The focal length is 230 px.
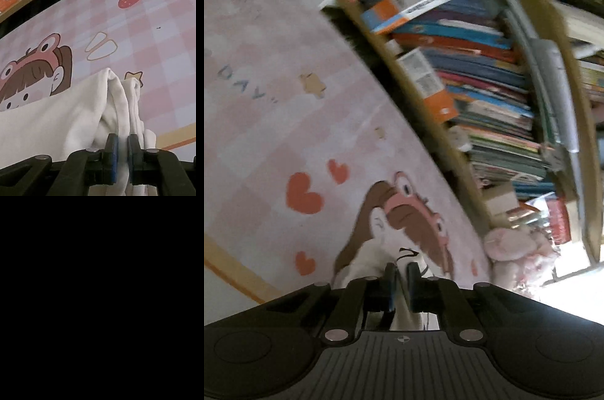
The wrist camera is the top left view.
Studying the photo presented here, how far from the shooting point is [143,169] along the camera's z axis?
94mm

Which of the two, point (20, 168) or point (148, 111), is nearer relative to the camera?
point (20, 168)

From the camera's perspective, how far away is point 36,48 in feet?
1.16

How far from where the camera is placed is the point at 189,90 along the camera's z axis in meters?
0.17

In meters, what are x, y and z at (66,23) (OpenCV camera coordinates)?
(-0.049, -0.112, 0.340)

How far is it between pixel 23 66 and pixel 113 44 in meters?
0.17

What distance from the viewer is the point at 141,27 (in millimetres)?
244

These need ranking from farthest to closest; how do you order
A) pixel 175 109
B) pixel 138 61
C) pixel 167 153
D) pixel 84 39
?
pixel 84 39 > pixel 138 61 > pixel 175 109 > pixel 167 153

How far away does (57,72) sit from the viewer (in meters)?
0.29

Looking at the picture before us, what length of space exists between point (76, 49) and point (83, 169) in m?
0.22

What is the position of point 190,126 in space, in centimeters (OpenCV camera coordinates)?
(6.7, 2.2, 16.0)

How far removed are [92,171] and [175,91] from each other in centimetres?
11.5

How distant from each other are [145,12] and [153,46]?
0.06m

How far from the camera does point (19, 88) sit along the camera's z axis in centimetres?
32.0

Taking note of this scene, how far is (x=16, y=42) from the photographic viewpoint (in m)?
0.42

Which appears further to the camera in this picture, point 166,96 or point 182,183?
point 166,96

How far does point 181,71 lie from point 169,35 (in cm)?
4.7

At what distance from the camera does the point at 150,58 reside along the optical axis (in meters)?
0.21

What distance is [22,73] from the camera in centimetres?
33.8

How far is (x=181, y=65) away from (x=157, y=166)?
4.84 inches

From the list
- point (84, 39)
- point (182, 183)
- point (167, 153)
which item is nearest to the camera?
point (182, 183)

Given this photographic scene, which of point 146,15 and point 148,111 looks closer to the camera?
point 148,111

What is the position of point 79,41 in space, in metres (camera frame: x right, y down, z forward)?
(-0.024, -0.072, 0.293)
